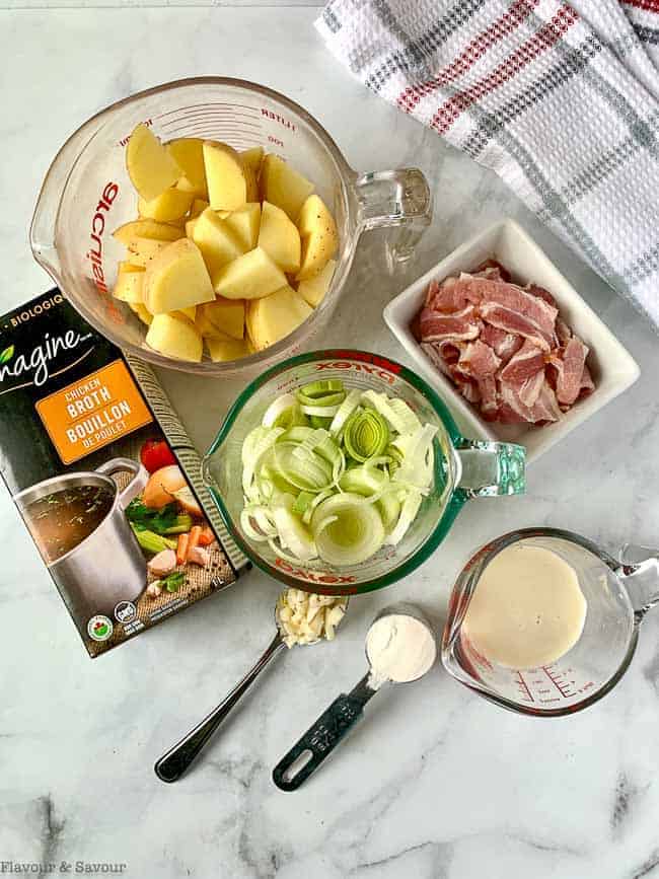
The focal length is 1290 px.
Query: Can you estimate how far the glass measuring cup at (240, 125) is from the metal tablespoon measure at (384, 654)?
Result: 31.8 cm.
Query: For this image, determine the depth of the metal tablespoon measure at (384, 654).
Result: 74.7 cm.
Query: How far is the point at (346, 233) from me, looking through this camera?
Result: 71.9 cm.
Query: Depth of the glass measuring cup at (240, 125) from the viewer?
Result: 74.8 cm.
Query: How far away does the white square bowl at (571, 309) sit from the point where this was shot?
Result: 74.0 cm.
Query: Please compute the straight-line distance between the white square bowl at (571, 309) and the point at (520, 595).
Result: 16.6 cm.
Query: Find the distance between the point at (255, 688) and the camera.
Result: 77.3 cm.
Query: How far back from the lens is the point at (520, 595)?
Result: 73.9 cm.
